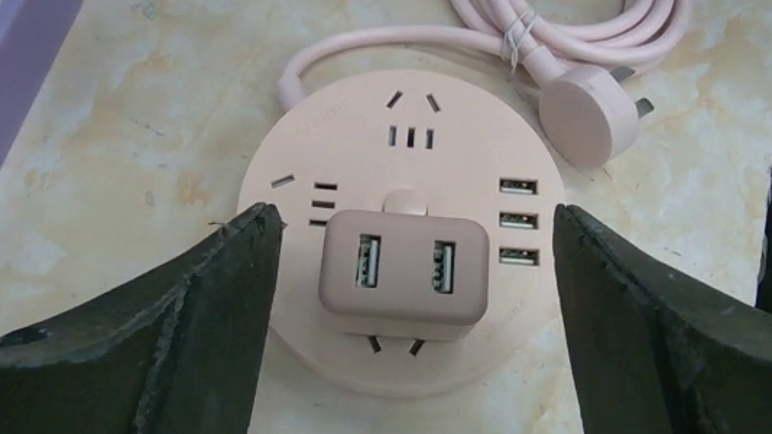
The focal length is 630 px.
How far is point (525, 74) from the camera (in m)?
0.261
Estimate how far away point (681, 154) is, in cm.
25.0
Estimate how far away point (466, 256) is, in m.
0.149
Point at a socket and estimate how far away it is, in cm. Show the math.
Position in the image: (339, 168)
Opposite edges: (368, 72), (452, 388)
Size in pixels = √((452 - 368)² + (388 - 72)²) = 327 px
Physical size ≈ 10.8 cm
Distance from the camera = focal length · physical size / size in pixels = 630 · 10.8 / 327 = 20.8 cm
